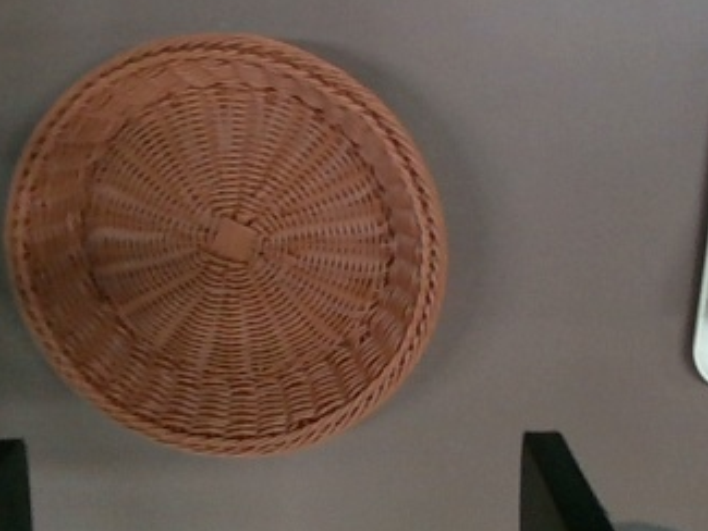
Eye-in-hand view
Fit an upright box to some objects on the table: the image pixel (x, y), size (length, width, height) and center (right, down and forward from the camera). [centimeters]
round wicker basket: [234, 244]; [28.1, 28.1, 5.8]; [-8.2, -1.4, 58.8] cm

